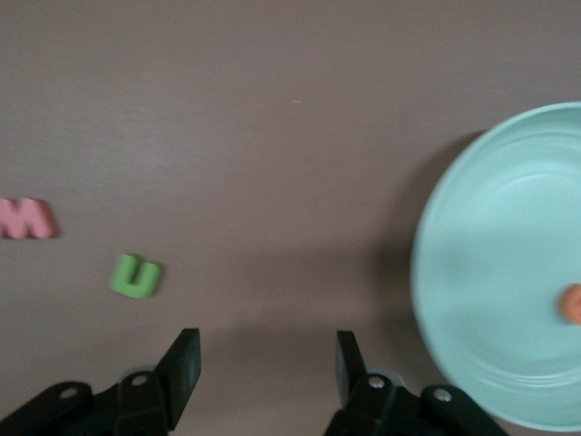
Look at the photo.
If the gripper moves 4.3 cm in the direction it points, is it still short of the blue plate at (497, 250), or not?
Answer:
Yes
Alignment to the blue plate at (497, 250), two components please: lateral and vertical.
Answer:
14.4 cm to the right / 3.2 cm up
